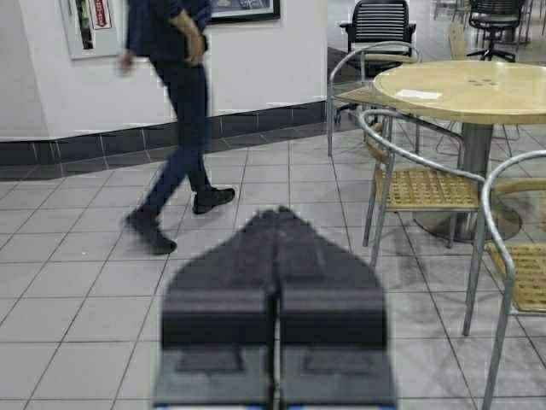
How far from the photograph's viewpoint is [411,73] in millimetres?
2764

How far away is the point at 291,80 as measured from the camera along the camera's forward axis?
3.887 m

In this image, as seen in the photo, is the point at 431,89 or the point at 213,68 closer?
the point at 431,89

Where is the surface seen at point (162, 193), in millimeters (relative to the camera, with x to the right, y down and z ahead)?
(-603, 1, 2460)

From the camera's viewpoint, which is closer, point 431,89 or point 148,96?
point 431,89

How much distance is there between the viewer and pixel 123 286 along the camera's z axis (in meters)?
2.274

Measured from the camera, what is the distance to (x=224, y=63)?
11.966ft

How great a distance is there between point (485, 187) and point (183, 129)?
4.481ft

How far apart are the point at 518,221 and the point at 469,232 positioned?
13.04 inches

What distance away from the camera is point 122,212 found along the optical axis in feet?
9.466

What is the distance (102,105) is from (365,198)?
5.795 ft

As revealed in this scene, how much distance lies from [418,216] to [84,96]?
215.6cm

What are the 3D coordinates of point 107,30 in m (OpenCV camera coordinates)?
(-1.133, -0.975, 3.280)

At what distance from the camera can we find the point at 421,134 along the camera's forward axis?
3.898m

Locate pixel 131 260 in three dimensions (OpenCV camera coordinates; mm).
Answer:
(-737, 301, 2449)

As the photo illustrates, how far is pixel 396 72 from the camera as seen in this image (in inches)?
108.93

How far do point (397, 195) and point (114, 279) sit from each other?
122.2cm

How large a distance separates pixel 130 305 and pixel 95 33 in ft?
6.105

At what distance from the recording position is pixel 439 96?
2370 millimetres

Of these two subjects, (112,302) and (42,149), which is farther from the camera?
(42,149)

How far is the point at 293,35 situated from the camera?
3.760m
